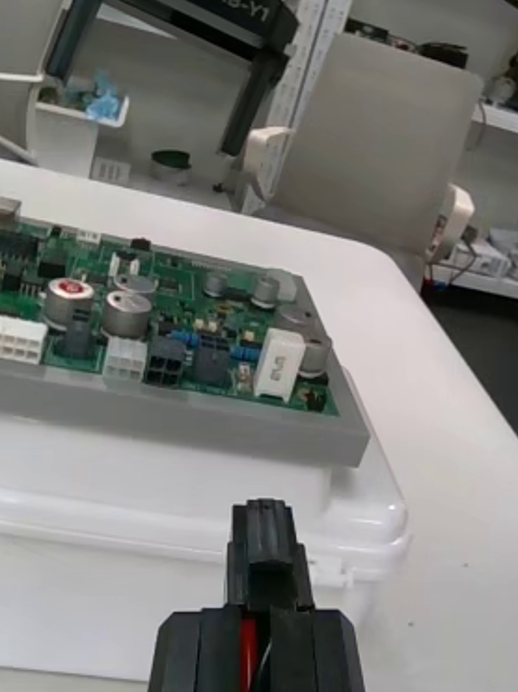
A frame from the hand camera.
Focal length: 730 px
Operator: Can you measure the spot at pixel (300, 353) to the spot at pixel (109, 275) in metres?
Robot: 0.106 m
Operator: How far away from the viewer does the spot at pixel (500, 463) sit in metres?
Robot: 0.604 m
Operator: the spot at pixel (464, 13) further from lens than the spot at pixel (49, 0)
(yes/no)
Robot: Yes
Operator: In this image, is the spot at pixel (403, 235) over 4 m away from the camera? (yes/no)
Robot: No
Operator: Nearer to camera: the spot at pixel (40, 336), or the spot at pixel (109, 275)?
Robot: The spot at pixel (40, 336)
